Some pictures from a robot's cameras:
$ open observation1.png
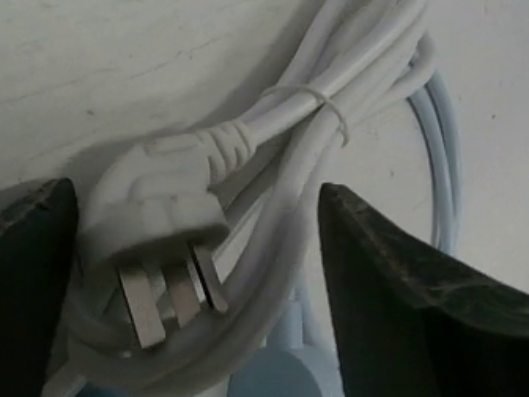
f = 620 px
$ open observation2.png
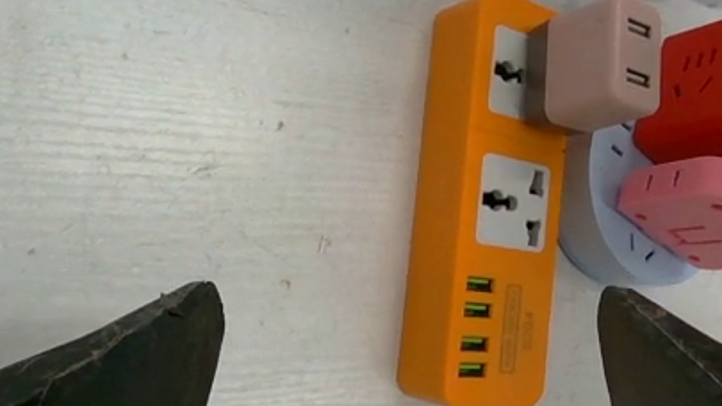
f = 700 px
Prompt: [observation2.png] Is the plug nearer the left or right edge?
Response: Right.

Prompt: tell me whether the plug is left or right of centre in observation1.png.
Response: Left.

